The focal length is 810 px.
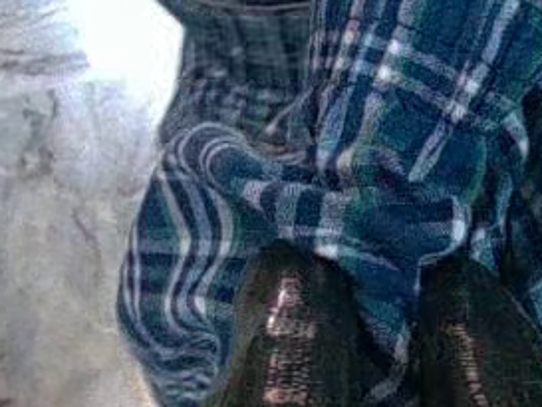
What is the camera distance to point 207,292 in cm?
12.6

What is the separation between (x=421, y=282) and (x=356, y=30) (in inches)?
1.16

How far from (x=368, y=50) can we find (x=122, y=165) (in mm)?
1262

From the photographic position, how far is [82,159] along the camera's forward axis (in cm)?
133.8

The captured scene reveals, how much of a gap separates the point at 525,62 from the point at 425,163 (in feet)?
0.053

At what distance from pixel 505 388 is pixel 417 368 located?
0.037 feet

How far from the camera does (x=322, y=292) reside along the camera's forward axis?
77 mm

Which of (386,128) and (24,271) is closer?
(386,128)

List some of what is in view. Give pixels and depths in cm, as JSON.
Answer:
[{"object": "plaid cloth", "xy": [409, 58], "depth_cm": 9.1}]

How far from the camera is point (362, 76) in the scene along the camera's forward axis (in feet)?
0.307

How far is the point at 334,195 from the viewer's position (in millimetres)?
92

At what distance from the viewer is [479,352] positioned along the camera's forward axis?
0.231 feet

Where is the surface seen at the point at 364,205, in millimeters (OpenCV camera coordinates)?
(11, 0, 90)

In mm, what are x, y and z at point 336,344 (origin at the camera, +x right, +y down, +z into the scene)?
(6, 13, 72)

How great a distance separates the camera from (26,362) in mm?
1058

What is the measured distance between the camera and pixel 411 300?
8.0 cm
